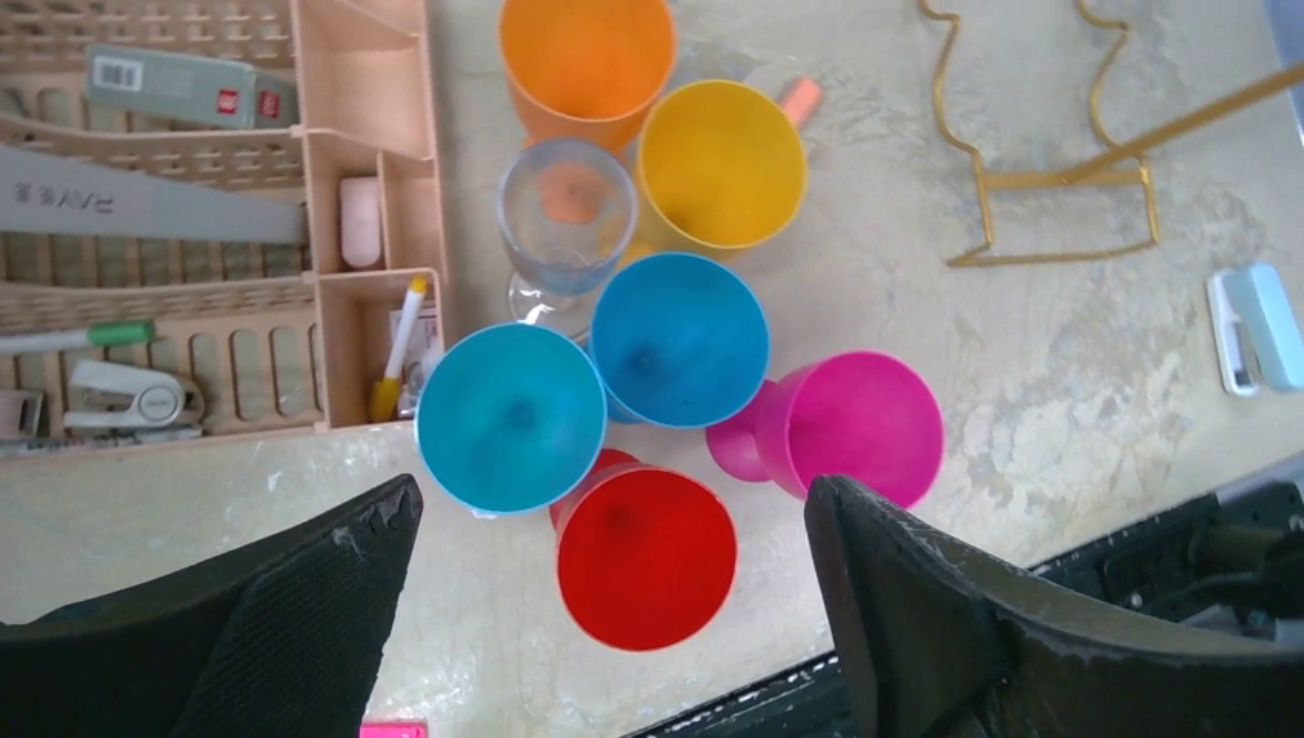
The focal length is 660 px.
1. Teleop here, how wide is the red cup so I can set the jaws? (in centimetres)
~9cm.
